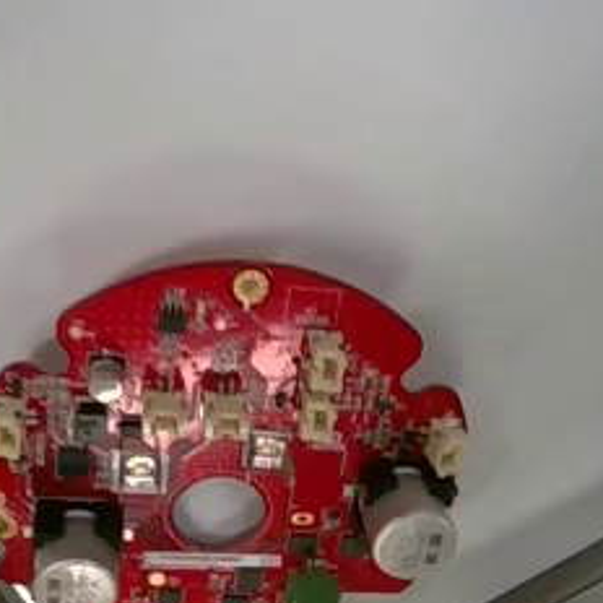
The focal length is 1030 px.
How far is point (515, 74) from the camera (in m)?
0.183
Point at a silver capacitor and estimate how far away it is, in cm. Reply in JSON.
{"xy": [79, 575], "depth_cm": 18.4}
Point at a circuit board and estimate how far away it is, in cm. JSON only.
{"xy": [295, 391], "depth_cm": 18.5}
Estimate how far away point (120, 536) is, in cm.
19.4
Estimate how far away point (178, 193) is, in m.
0.184
